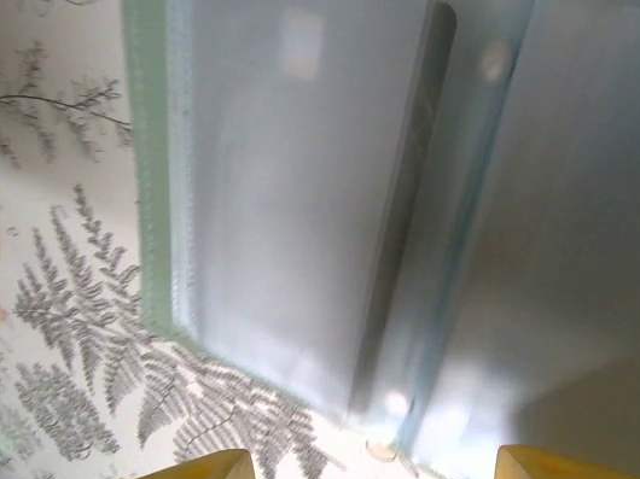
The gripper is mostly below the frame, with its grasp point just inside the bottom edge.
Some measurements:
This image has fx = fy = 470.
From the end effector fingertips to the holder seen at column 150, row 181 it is 9.2 cm.
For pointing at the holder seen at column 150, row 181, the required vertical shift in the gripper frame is up.
